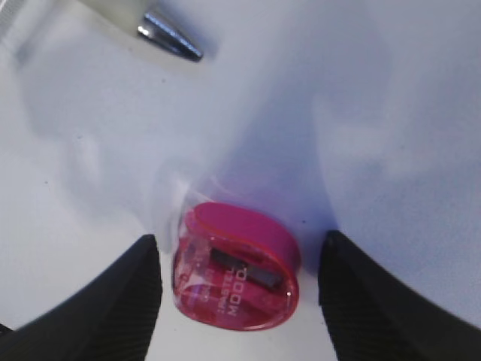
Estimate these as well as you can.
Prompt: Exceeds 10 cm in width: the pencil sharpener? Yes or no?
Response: no

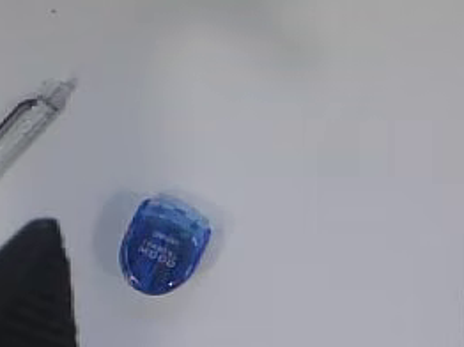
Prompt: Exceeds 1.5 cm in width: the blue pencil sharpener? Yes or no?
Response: yes

